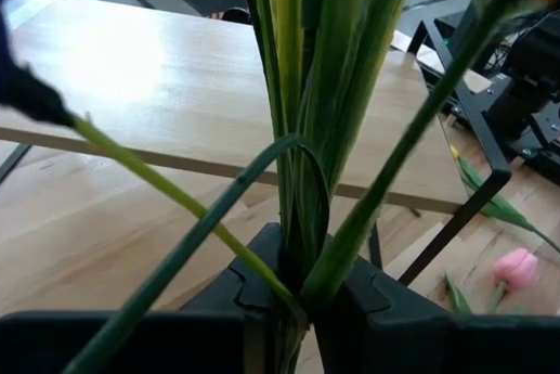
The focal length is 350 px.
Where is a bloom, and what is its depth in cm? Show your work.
Location: (516, 266)
Opposite edges: (493, 269), (536, 269)
Apparent size = 536 - 493 = 43 px
Real size: about 4.0 cm
Distance from the camera = focal length * real size / apparent size = 350 * 4.0 / 43 = 32.6 cm
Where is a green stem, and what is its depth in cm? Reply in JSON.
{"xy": [502, 288], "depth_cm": 34.3}
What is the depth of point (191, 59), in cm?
28.5
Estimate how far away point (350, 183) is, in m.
0.21
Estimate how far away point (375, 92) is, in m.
0.29
